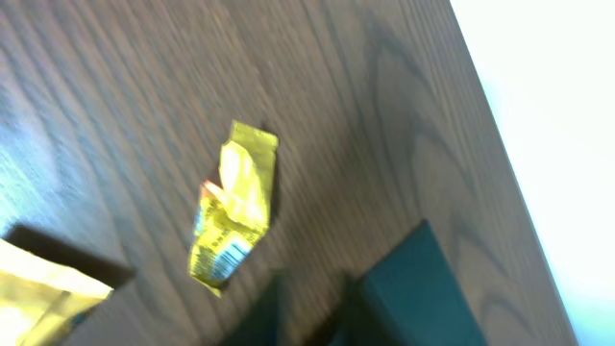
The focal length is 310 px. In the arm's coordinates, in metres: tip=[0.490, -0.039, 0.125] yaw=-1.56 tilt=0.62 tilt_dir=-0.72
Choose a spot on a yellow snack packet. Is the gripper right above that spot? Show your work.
Yellow snack packet: at (232, 225)
Spot straight below the gripper: (233, 227)
Offset right in the picture ~ 0.000 m
Offset up in the picture ~ 0.001 m
Picture right, in the arm's axes = (cos(yaw), sin(yaw)) = (cos(-1.56), sin(-1.56)) = (0.011, -1.000)
Picture up, in the arm's axes = (-sin(yaw), cos(yaw)) = (1.000, 0.011)
Move = offset right * picture right + offset up * picture up = 0.000 * (0.011, -1.000) + 0.001 * (1.000, 0.011) = (0.001, 0.000) m
Goal = tip + move = (0.490, -0.039) + (0.001, 0.000) = (0.491, -0.039) m
Distance to move = sqrt(0.001**2 + 0.000**2) = 0.001 m
Lined up (within 0.02 m)? 0.001 < 0.02, so yes
